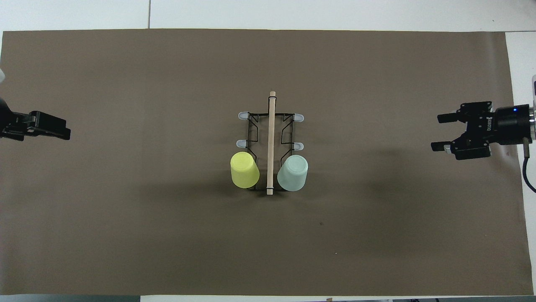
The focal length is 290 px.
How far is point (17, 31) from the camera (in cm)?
91.4
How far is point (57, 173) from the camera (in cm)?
84.9
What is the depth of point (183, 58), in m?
0.892
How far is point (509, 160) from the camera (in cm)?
84.7
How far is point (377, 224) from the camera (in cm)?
83.7
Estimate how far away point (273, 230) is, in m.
0.833
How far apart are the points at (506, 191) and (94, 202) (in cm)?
121.1
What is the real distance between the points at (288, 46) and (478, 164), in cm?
66.8
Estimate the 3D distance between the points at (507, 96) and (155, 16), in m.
1.118
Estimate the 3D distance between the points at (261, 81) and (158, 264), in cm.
61.3
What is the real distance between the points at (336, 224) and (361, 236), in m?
0.079
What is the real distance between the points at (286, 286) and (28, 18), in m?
1.154
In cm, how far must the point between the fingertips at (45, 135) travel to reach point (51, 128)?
10.2
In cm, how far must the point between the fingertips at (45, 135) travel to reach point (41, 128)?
11.3
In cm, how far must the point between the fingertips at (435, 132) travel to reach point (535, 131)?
16.9
